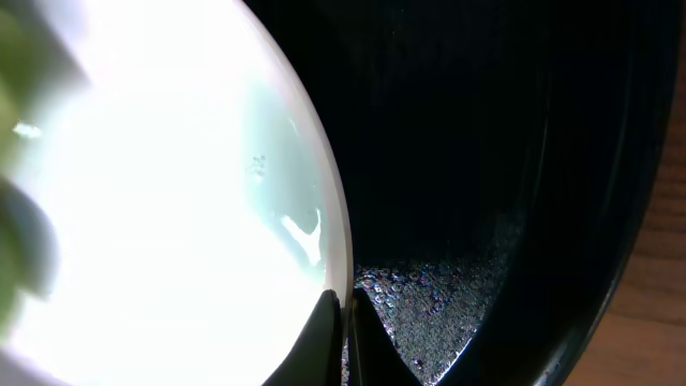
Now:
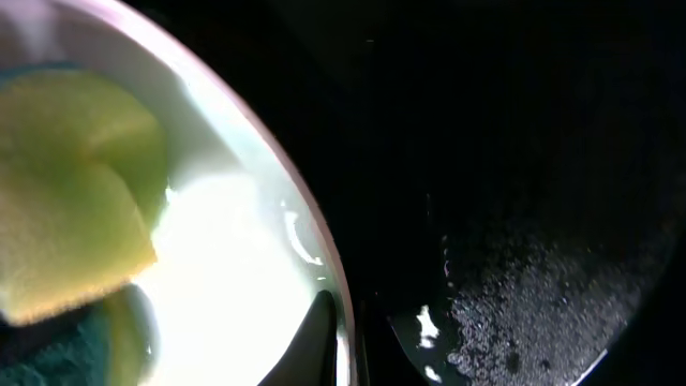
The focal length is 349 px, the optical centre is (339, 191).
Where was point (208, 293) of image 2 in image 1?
[144, 229]
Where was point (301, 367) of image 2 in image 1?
on the gripper
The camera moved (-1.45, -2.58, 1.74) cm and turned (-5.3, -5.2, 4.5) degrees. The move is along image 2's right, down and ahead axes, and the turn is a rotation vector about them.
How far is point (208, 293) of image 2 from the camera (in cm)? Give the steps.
In image 1: (144, 229)
Lens distortion: small
Without the rotation = (144, 229) rotated by (5.3, 5.2, -4.5) degrees = (187, 209)
Shift in y = 209 - 293 = -84 px
Pixels from centre = 209 - 191 = 18 px
Depth = (focal length · move down - pixels from centre · move ahead) / shift = (349 · (-2.58) - 18 · 1.74) / (-84) = (-900.42 - 31.32) / (-84) = -931.74 / (-84) = 11.1 cm
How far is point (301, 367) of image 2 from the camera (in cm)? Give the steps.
In image 1: it moves with the camera, so can't triangulate
Depth by eye ≈ 5.8 cm
